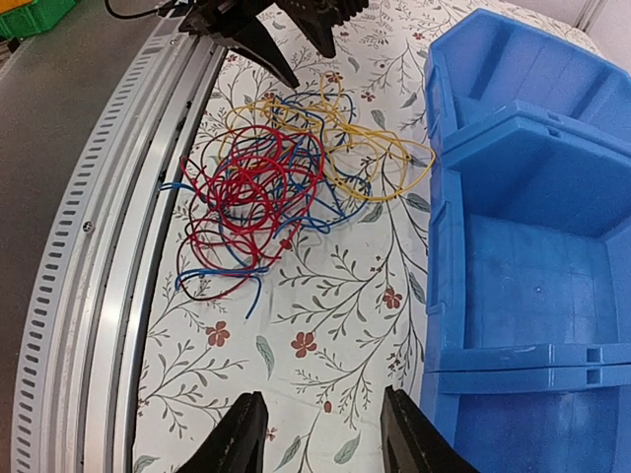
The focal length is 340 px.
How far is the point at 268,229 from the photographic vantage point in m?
0.265

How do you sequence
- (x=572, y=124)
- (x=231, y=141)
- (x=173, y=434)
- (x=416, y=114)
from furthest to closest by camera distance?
(x=416, y=114) > (x=231, y=141) > (x=173, y=434) > (x=572, y=124)

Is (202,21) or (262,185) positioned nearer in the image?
(202,21)

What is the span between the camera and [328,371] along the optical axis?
223 mm

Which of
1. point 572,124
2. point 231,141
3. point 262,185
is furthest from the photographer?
point 231,141

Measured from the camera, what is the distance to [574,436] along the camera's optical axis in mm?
191

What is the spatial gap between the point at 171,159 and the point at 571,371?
0.343 meters

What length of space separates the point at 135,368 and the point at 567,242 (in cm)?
39.7

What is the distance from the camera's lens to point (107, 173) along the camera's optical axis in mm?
286

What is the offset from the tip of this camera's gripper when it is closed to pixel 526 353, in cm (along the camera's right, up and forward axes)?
(9.9, -0.4, 3.8)

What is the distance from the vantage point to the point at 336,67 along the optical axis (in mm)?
355

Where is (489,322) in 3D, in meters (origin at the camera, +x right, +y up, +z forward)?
(0.136, -0.070, 0.235)

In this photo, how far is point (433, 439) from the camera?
64mm

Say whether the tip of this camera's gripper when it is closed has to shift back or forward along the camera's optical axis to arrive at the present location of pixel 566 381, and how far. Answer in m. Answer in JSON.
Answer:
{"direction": "forward", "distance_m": 0.022}

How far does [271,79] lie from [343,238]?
20.4 cm

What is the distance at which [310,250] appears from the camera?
260 mm

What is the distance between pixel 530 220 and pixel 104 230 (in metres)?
0.385

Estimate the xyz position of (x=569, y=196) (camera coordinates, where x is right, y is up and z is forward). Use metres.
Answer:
(0.208, 0.031, 0.222)

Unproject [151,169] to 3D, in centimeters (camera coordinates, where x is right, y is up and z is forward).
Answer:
(-15.7, 6.1, 28.9)

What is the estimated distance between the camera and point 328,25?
15.4 cm

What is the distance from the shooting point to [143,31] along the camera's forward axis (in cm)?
39.7

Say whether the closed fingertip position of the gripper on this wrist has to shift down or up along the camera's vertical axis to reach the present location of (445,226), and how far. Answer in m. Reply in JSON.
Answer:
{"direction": "up", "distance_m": 0.058}

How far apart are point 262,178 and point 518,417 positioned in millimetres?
290

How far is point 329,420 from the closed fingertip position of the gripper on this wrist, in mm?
138

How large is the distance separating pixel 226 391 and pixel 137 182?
7.97 inches

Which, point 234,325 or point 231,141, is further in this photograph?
point 231,141

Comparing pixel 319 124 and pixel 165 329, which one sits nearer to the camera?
pixel 165 329
